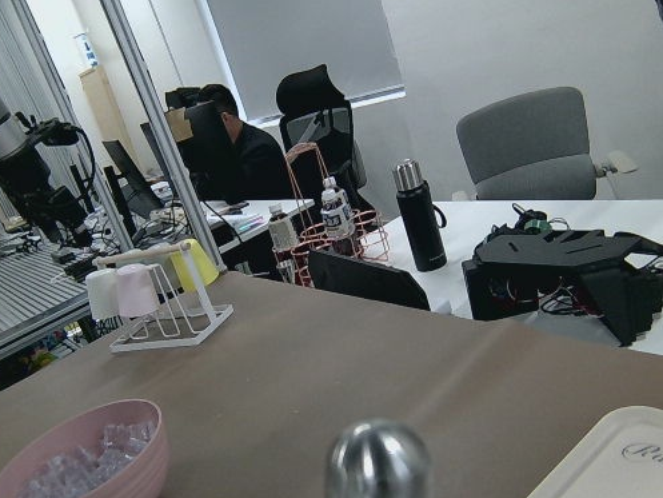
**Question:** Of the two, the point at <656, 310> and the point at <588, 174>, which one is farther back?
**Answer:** The point at <588, 174>.

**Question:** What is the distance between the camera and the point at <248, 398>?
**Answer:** 0.873 meters.

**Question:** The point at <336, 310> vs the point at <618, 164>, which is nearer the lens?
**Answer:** The point at <336, 310>.

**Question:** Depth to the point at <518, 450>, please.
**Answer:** 0.602 meters.

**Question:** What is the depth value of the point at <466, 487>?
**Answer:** 0.576 meters.

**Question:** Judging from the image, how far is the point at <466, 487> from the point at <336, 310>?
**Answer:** 0.515 meters.

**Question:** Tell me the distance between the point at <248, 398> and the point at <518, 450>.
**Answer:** 0.406 meters.

